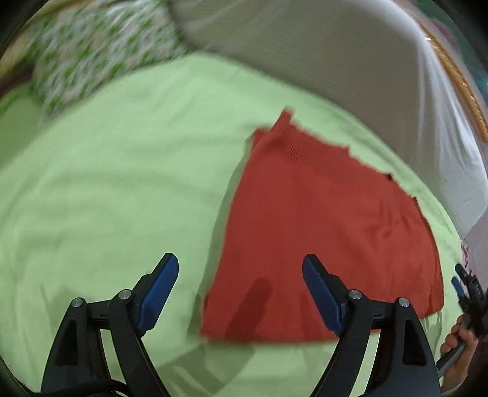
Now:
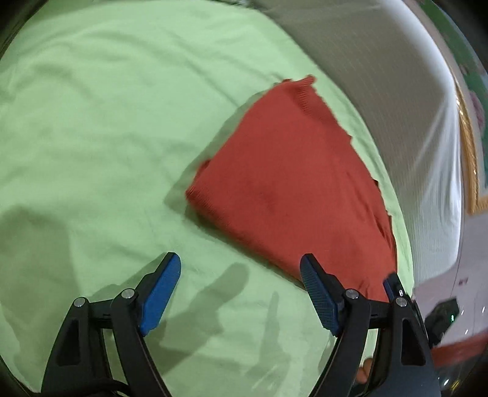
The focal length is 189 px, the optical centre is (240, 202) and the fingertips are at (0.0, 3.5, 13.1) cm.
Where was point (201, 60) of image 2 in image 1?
[161, 162]
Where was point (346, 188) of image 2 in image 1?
[357, 205]
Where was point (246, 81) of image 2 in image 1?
[217, 161]
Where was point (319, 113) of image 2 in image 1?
[311, 153]
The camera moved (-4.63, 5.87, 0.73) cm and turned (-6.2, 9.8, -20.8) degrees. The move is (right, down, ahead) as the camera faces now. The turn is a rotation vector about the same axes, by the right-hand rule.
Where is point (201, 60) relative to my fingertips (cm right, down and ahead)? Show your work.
In image 1: (161, 162)
Lens distortion: too large to triangulate
Depth ≈ 15.8 cm
Right of the camera ≈ -4.3 cm
Down from the camera ≈ -15.3 cm
Offset = (right, down, depth) − fingertips = (-4.3, -15.3, 15.8) − (0.0, 3.5, 13.1) = (-4.3, -18.8, 2.7) cm
Between the fingers? no
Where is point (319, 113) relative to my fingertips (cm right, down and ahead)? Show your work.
In image 1: (311, 153)
Lens distortion: too large to triangulate
Depth ≈ 22.4 cm
Right of the camera ≈ 10.9 cm
Down from the camera ≈ -12.3 cm
Offset = (right, down, depth) − fingertips = (10.9, -12.3, 22.4) − (0.0, 3.5, 13.1) = (10.9, -15.8, 9.3) cm
Between the fingers? no
